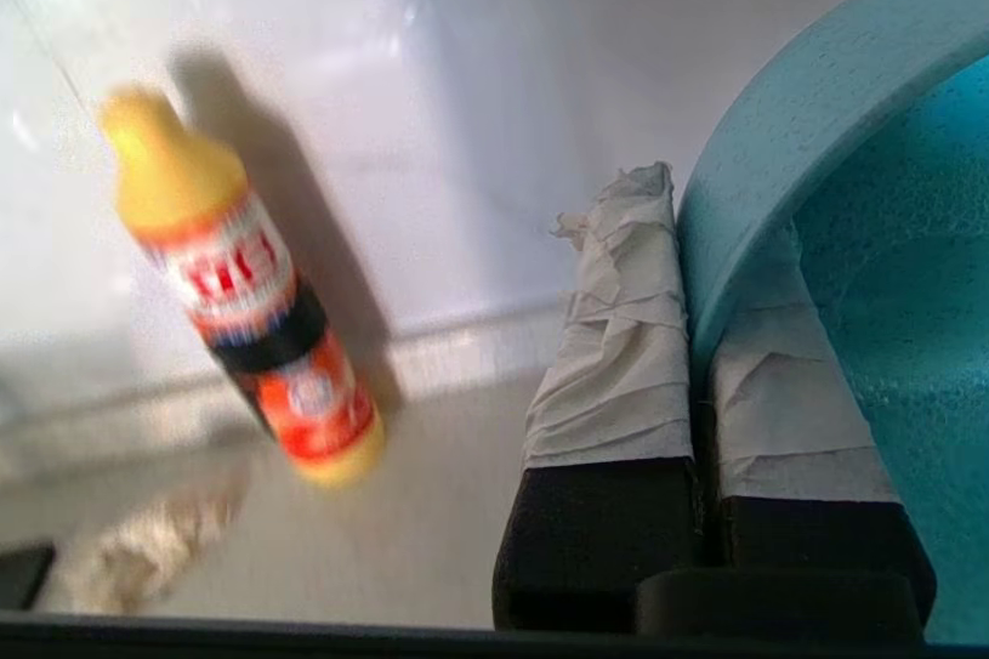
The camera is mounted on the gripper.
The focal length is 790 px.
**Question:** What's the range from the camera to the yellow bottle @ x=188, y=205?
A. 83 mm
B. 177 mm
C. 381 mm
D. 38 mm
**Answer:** C

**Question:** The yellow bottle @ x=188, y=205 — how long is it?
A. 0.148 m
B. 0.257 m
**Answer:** B

